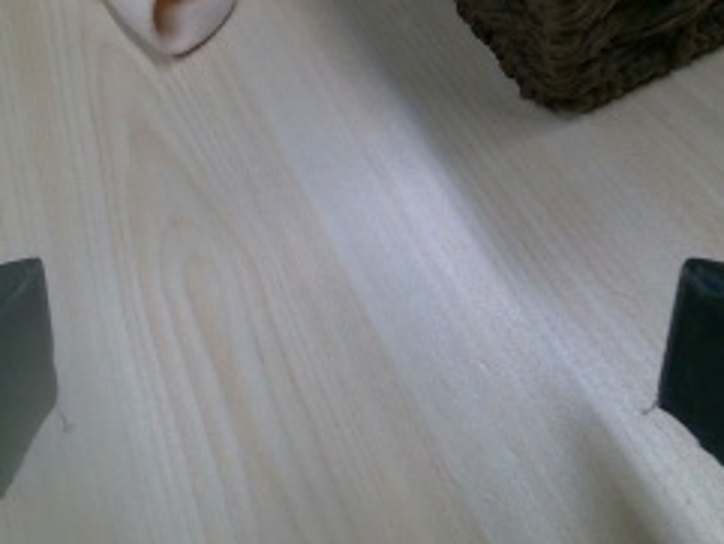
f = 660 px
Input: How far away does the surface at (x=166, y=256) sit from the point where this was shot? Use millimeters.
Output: The surface at (x=166, y=256) sits about 174 mm away.
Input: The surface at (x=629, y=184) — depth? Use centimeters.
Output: The surface at (x=629, y=184) sits about 15.7 cm away.
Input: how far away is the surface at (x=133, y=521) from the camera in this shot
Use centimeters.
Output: Maybe 14.7 cm.
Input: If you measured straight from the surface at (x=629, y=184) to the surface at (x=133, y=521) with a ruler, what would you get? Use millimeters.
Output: That's roughly 138 mm.
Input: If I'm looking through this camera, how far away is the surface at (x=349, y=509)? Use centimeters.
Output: Depth: 14.0 cm.
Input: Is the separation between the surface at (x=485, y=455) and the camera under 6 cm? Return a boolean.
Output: False
